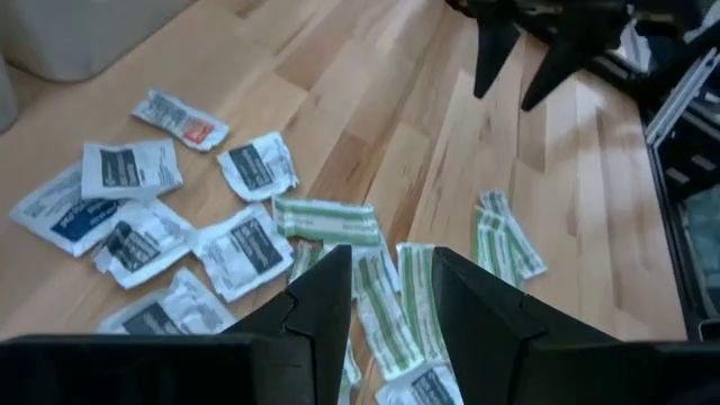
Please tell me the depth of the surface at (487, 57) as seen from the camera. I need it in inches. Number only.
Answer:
12.2
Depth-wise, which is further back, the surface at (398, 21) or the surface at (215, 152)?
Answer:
surface at (398, 21)
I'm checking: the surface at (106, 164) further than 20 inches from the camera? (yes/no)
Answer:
No.
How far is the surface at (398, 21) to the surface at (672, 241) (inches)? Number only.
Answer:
17.0
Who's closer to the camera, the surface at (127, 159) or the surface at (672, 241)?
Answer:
surface at (127, 159)
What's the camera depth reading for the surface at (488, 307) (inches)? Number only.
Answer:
2.7
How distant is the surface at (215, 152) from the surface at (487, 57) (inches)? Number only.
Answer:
9.3
